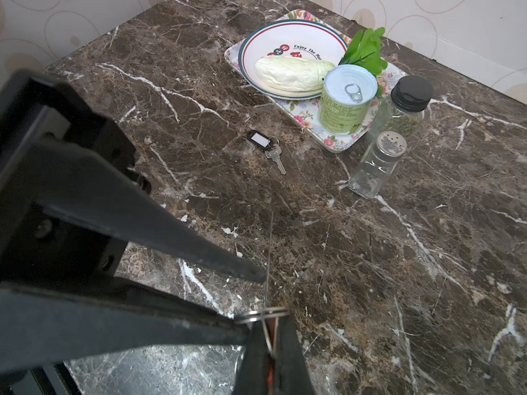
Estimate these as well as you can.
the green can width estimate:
68 mm
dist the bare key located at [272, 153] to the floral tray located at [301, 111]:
95 mm
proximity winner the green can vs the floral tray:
the green can
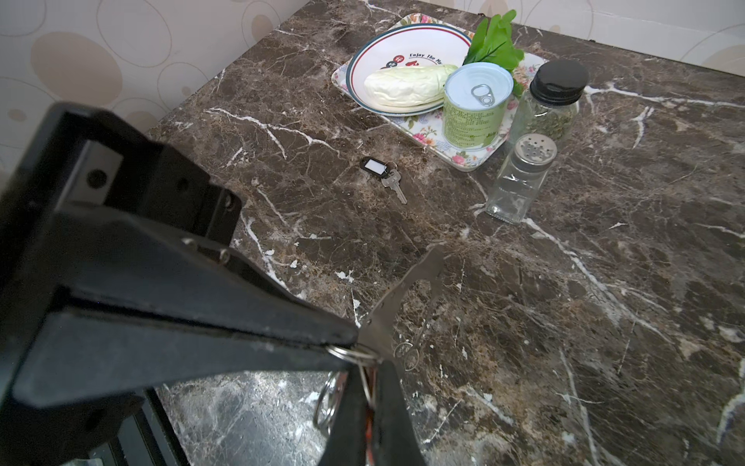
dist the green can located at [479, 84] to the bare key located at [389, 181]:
148 mm
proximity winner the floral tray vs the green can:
the green can
